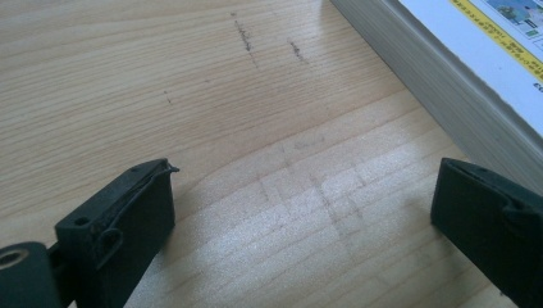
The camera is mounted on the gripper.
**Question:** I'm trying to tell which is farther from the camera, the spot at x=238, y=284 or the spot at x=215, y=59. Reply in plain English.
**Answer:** Farther: the spot at x=215, y=59

